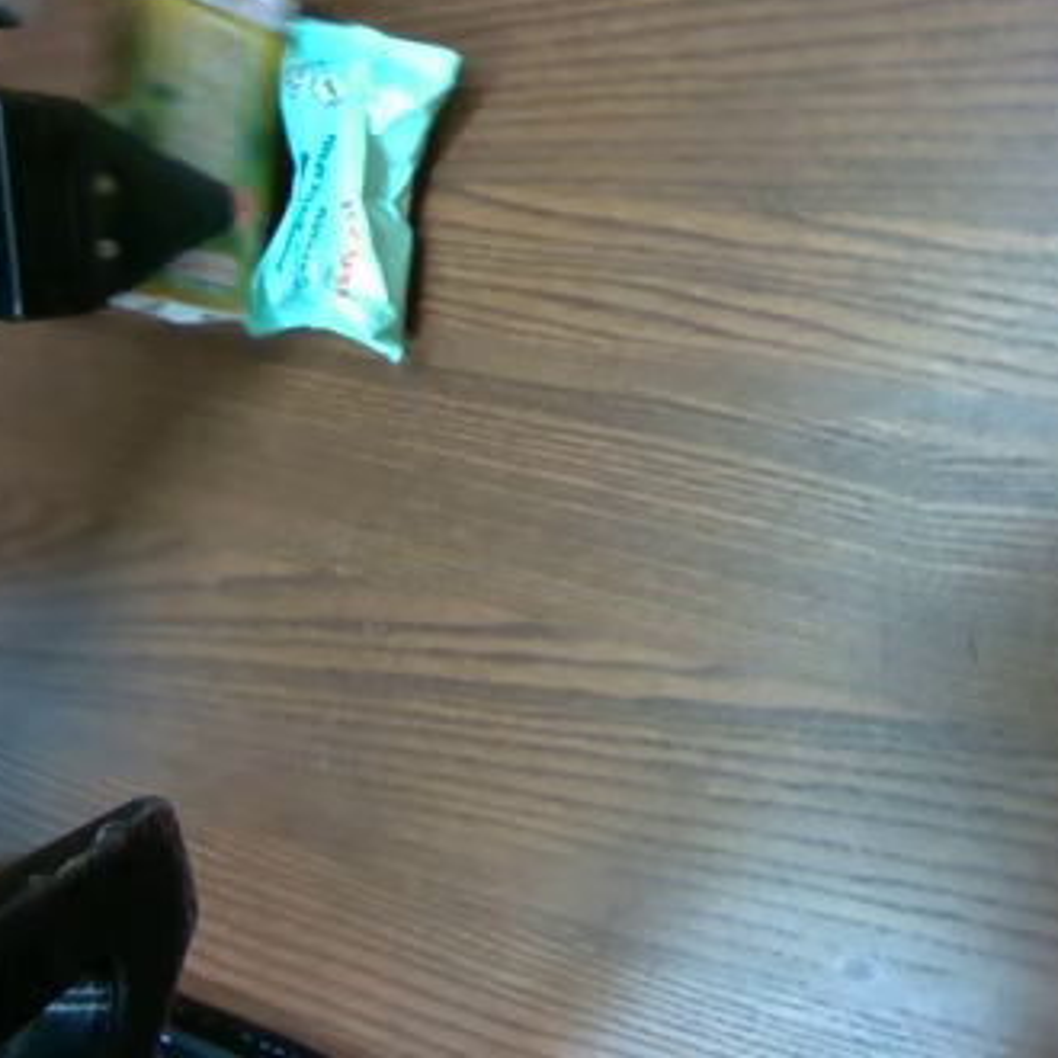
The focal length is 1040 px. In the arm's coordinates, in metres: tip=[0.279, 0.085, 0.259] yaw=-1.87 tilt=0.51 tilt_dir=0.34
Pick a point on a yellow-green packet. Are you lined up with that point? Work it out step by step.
Yellow-green packet: at (200, 11)
Spot straight below the gripper: (942, 560)
Gap right in the image ≈ -0.263 m
Gap up in the image ≈ 0.197 m
Image right, in the arm's axes = (cos(yaw), sin(yaw)) = (cos(-1.87), sin(-1.87)) = (-0.295, -0.956)
Image up, in the arm's axes = (-sin(yaw), cos(yaw)) = (0.956, -0.295)
Move = gap right × image right + gap up × image up = -0.263 × (-0.295, -0.956) + 0.197 × (0.956, -0.295) = (0.266, 0.193) m
Target = tip + move = (0.279, 0.085) + (0.266, 0.193) = (0.545, 0.278) m
Distance to move = √(0.266² + 0.193²) = 0.329 m
Lined up (within 0.02 m)? 0.329 ≥ 0.02, so no
